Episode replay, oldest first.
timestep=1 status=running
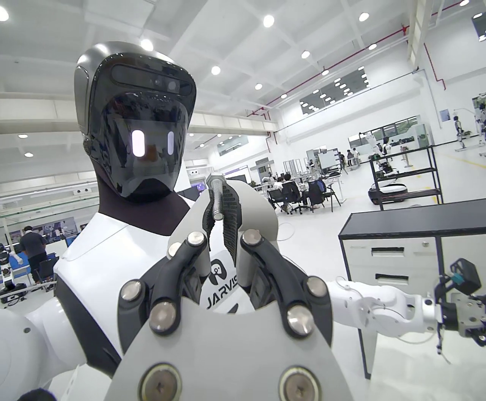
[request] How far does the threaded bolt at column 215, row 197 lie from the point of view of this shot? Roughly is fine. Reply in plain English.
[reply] That's 13 cm.
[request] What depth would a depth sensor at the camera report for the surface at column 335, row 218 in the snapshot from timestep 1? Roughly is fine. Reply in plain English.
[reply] 381 cm or so.
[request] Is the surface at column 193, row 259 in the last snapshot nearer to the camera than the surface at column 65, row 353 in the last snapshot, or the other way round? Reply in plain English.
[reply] It looks like the surface at column 193, row 259 in the last snapshot is nearer.
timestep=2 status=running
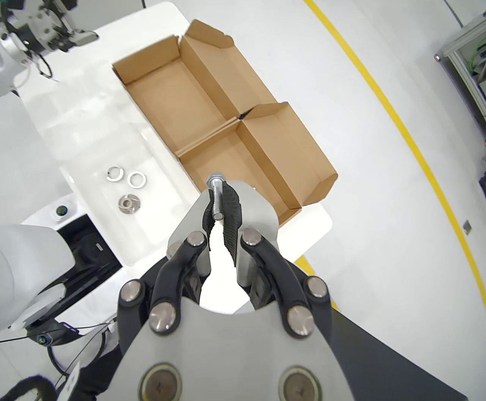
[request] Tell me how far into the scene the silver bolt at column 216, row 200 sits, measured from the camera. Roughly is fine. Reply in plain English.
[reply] I'd say 13 cm.
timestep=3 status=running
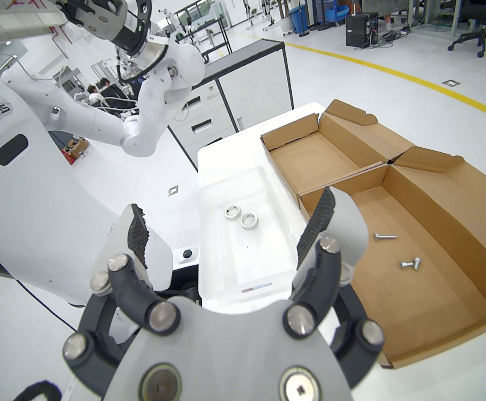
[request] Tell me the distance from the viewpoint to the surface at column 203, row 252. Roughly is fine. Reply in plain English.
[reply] 50 cm.
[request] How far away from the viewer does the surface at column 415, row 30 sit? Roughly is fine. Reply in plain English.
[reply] 252 cm.
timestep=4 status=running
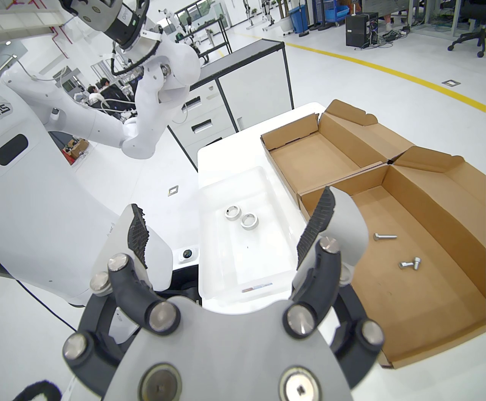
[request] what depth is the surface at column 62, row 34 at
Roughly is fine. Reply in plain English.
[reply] Around 461 cm.
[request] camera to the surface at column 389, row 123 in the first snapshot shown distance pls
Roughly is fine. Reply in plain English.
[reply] Somewhere near 578 cm.
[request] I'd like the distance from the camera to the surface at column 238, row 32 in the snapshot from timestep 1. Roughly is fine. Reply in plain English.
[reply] Somewhere near 390 cm.
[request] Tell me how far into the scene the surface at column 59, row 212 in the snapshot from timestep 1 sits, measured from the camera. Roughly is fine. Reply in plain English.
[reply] It's roughly 526 cm from the lens.
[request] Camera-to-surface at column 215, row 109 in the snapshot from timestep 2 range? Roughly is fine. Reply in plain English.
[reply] I'd say 59 cm.
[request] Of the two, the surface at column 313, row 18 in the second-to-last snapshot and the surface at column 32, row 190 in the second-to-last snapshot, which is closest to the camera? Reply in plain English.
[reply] The surface at column 32, row 190 in the second-to-last snapshot is the nearer one.
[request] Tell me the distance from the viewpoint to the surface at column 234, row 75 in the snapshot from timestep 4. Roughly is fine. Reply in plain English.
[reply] Somewhere near 92 cm.
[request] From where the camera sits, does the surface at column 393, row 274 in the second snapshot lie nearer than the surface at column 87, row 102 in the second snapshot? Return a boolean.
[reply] False
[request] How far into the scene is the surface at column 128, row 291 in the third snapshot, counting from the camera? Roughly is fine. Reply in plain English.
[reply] Maybe 7 cm.
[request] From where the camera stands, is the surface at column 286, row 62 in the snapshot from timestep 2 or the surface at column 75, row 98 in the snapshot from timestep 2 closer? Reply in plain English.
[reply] I'd say the surface at column 75, row 98 in the snapshot from timestep 2.
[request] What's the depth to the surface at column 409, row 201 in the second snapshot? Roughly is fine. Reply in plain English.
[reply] Maybe 151 cm.
